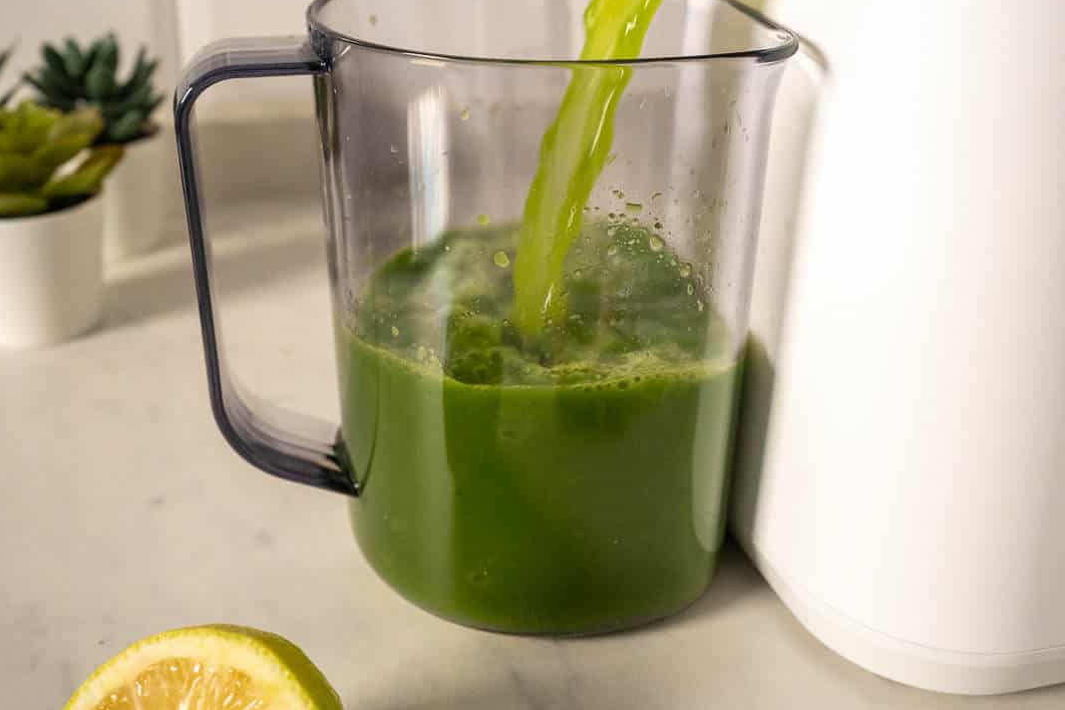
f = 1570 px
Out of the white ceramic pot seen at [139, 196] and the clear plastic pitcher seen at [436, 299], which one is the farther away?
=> white ceramic pot
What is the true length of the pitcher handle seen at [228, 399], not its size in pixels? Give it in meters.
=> 0.105
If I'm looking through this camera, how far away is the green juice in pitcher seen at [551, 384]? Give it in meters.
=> 0.345
